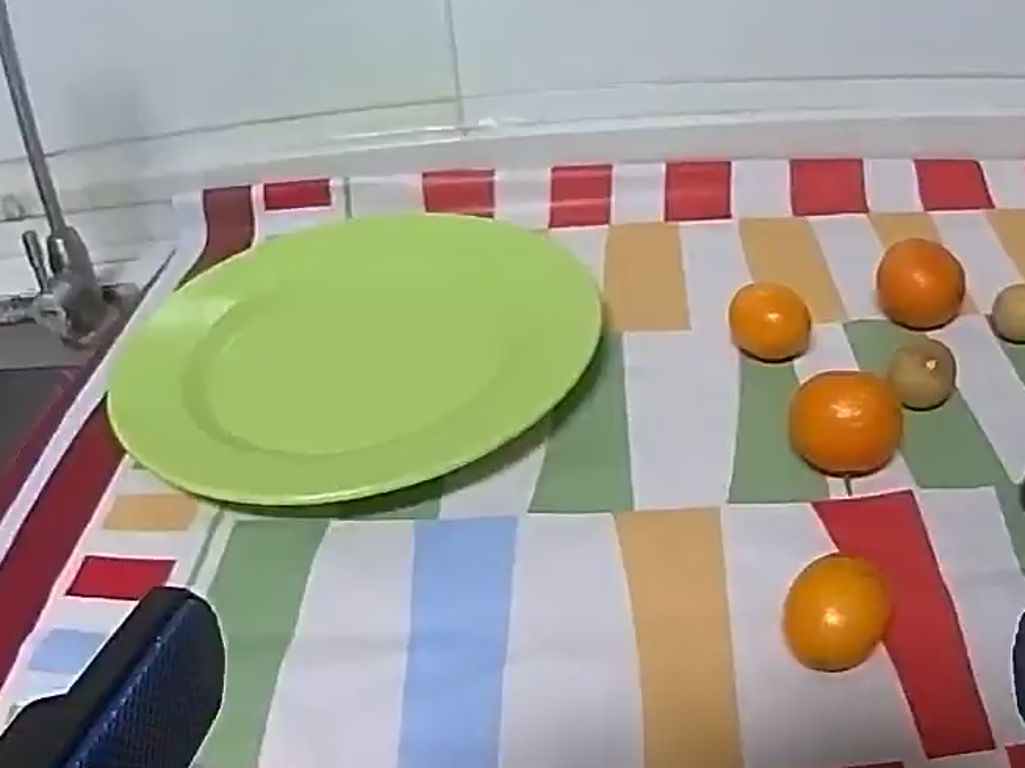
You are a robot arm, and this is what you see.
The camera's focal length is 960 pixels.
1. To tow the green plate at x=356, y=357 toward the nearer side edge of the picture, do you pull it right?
no
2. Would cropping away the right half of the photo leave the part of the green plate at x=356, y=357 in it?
yes
